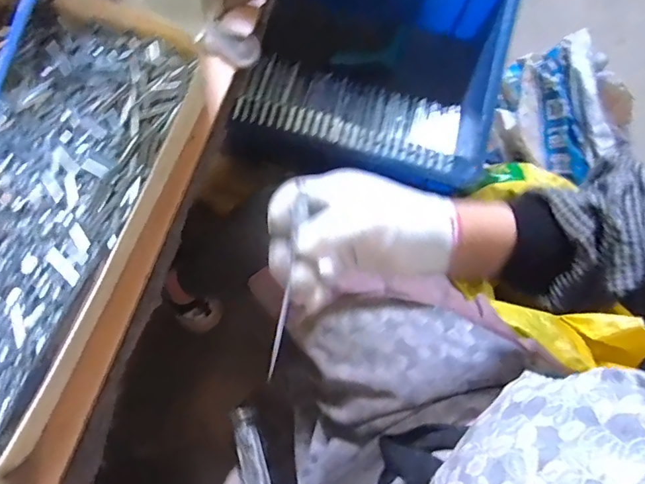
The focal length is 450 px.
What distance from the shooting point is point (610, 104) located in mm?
912

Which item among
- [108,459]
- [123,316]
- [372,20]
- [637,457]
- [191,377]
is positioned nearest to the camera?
[637,457]

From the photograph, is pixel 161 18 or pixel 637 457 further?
pixel 161 18

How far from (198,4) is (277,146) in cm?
26.2

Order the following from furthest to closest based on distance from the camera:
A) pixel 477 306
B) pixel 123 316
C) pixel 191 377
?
pixel 191 377 > pixel 477 306 > pixel 123 316

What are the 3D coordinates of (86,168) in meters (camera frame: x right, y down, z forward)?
(-0.163, -0.051, 0.300)

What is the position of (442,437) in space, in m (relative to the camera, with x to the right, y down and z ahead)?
(0.095, 0.156, 0.364)

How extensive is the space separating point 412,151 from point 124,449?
747 mm

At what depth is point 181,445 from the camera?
2.951 ft

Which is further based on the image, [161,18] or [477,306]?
[477,306]

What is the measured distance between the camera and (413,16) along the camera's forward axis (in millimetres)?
679

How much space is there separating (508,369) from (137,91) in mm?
404

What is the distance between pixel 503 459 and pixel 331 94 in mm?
522

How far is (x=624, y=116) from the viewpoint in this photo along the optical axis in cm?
92.4

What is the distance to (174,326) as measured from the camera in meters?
0.955

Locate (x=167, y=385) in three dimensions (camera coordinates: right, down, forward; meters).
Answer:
(-0.328, 0.299, 0.924)

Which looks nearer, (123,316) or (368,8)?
(123,316)

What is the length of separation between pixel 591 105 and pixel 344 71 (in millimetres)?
436

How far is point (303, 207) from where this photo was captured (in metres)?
0.320

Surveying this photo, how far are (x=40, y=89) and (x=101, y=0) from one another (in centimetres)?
8.4

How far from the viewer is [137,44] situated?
331 mm

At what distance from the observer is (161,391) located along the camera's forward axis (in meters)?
0.912

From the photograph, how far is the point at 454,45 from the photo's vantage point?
0.718m
